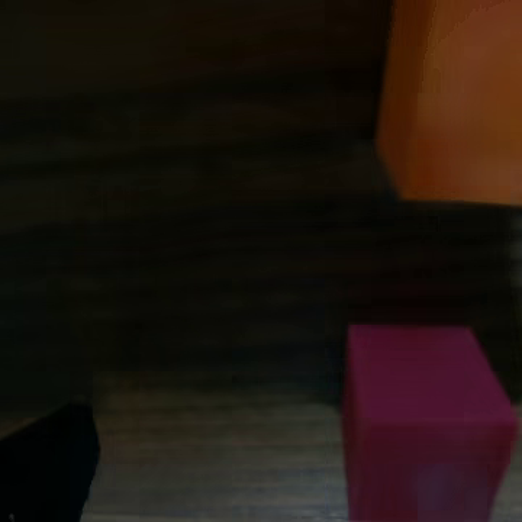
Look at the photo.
Once the picture is rotated 180 degrees, which would have the smaller top-origin y pixel value, the magenta cube at 425,421 or the orange cube at 521,94?

the magenta cube

After mirroring the image left-to-right, which would appear higher, the orange cube at 521,94 or the magenta cube at 425,421?

the orange cube

